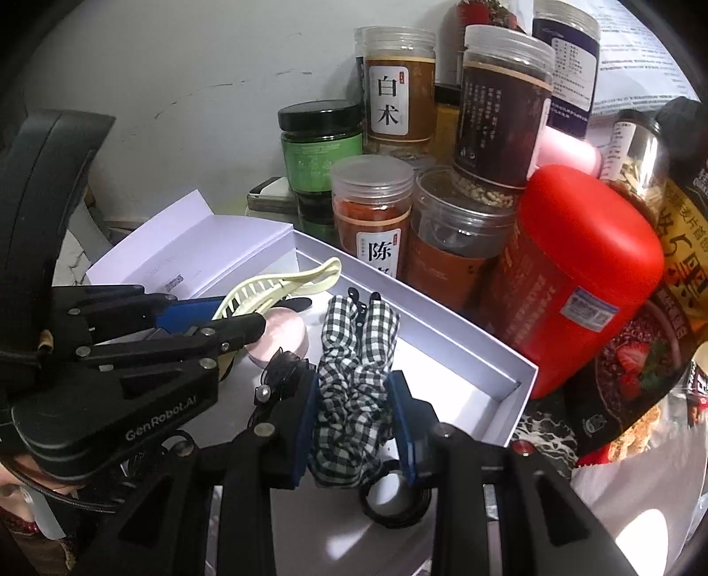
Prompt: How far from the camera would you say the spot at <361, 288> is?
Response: 21.5 cm

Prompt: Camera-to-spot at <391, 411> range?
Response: 9.9 cm

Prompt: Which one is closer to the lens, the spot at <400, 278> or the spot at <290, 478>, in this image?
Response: the spot at <290, 478>

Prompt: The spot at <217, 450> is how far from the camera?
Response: 7.0 cm

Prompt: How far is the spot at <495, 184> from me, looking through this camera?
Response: 14.0 cm

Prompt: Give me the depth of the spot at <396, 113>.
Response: 17.1 cm

